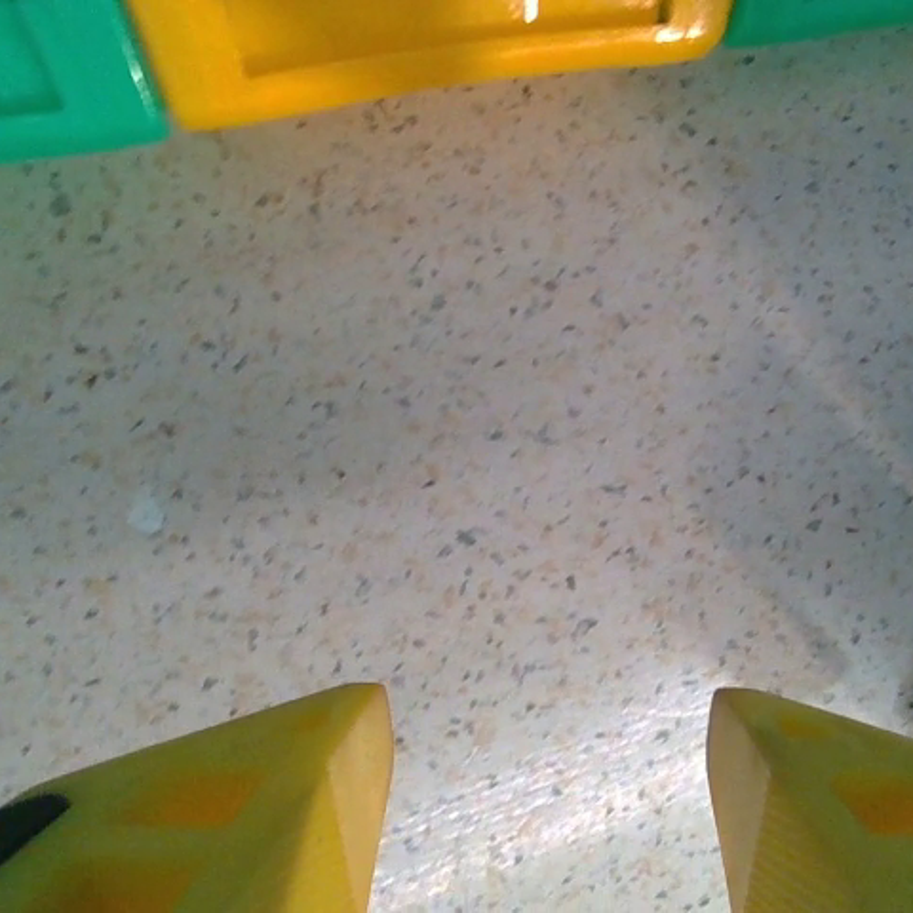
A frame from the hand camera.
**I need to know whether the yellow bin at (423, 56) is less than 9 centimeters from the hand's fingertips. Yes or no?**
No.

